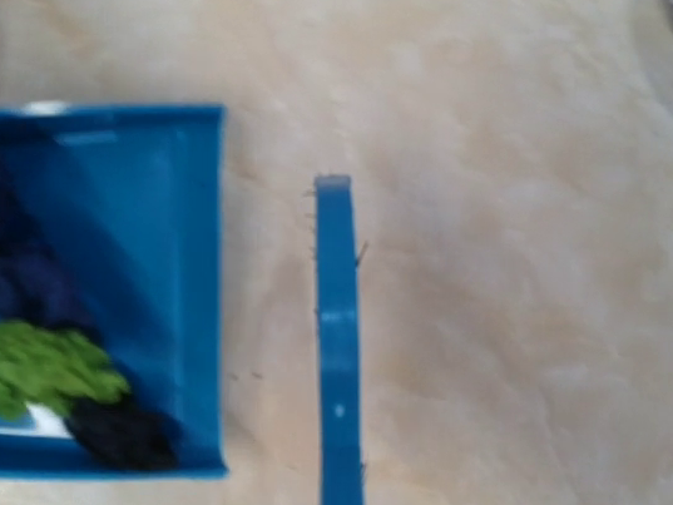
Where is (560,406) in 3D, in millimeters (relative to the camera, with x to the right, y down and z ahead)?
(98, 67, 267)

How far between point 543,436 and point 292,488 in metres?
0.110

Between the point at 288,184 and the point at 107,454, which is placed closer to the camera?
the point at 107,454

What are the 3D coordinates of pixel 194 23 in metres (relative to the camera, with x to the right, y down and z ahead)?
(-0.057, -0.093, 0.248)

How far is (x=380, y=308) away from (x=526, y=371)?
71 mm

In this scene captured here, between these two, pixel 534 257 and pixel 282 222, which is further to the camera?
pixel 534 257

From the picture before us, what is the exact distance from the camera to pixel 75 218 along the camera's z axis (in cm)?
22.8

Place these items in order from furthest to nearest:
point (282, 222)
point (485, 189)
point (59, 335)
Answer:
point (485, 189)
point (282, 222)
point (59, 335)

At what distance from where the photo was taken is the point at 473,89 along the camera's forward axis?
27.2 cm

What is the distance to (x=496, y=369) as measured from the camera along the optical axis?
10.31 inches

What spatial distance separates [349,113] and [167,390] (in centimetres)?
13.1

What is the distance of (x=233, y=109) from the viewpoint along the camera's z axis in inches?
9.76

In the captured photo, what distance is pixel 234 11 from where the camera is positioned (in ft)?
0.827

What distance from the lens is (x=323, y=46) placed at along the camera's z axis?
0.849 feet

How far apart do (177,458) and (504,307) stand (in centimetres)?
14.5

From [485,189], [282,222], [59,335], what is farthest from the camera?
[485,189]

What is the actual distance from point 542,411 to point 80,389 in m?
0.187

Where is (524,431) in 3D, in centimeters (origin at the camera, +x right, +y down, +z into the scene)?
(8.0, 7.7, 26.2)

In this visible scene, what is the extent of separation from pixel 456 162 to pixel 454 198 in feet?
0.052

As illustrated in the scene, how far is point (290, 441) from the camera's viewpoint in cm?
24.0

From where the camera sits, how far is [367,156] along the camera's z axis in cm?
25.8

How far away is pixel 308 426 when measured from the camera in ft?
0.795

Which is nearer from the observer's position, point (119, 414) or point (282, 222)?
point (119, 414)
